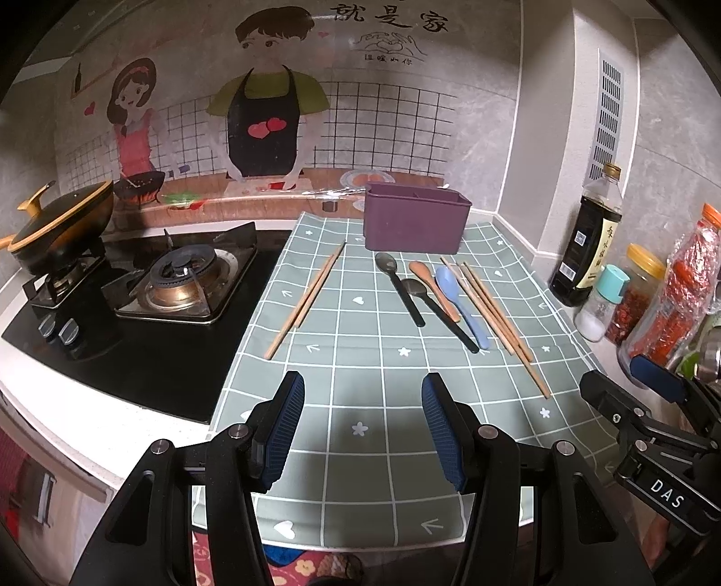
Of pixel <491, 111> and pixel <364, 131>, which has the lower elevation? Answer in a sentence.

Pixel <364, 131> is lower.

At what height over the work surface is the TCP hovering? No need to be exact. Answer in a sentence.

The drop is 5 in.

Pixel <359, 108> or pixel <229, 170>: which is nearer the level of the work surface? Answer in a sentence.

It's pixel <229, 170>.

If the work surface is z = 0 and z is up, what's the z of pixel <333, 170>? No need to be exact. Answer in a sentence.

It's 4 in up.

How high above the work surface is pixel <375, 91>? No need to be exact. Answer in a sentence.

It's 12 in up.

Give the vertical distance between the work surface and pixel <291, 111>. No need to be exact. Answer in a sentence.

Its height is 10 in.

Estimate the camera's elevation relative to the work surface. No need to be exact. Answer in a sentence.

It's 9 in up.

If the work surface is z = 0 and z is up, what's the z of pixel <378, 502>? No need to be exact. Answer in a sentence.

Its height is 0 in.

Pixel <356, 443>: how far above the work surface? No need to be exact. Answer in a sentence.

It's 0 in up.

